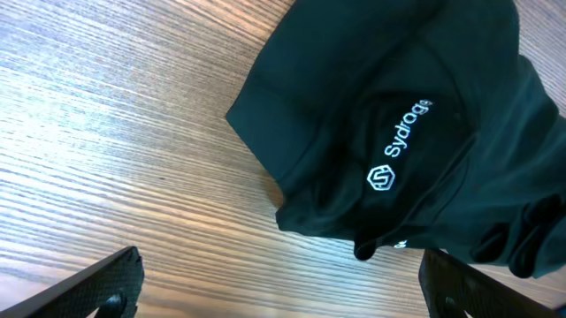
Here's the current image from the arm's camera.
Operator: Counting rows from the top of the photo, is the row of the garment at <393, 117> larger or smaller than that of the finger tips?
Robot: smaller
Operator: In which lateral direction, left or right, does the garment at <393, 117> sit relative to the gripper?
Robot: right
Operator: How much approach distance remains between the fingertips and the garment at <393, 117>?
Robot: about 93 millimeters
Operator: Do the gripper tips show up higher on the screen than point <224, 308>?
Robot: yes
